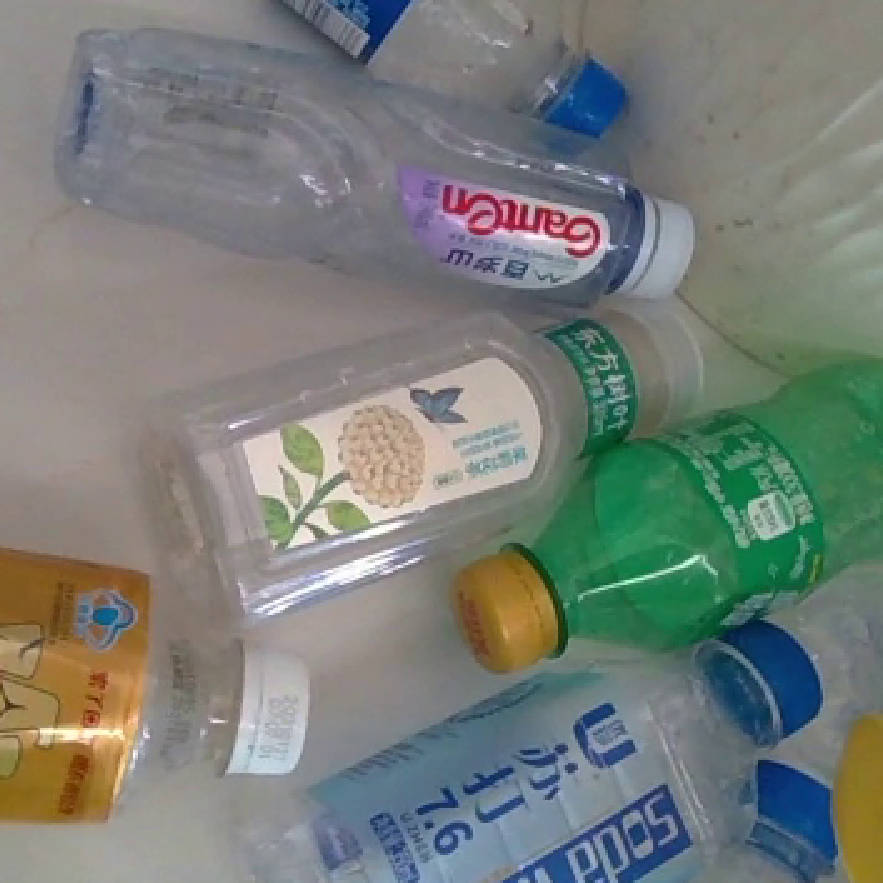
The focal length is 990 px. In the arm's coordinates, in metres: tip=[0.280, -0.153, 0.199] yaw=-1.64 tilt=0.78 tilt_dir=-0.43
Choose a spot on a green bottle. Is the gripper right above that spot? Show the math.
Green bottle: pixel (696, 529)
Spot straight below the gripper: (198, 717)
Error right in the picture ≈ 0.123 m
Error up in the picture ≈ 0.044 m
Picture right, in the arm's axes = (cos(yaw), sin(yaw)) = (cos(-1.64), sin(-1.64)) = (-0.069, -0.998)
Picture up, in the arm's axes = (-sin(yaw), cos(yaw)) = (0.998, -0.069)
Move = error right · picture right + error up · picture up = 0.123 · (-0.069, -0.998) + 0.044 · (0.998, -0.069) = (0.035, -0.126) m
Target = tip + move = (0.280, -0.153) + (0.035, -0.126) = (0.315, -0.279) m
Length of the move = √(0.035² + (-0.126)²) = 0.131 m
Lined up (within 0.02 m)? 0.131 ≥ 0.02, so no
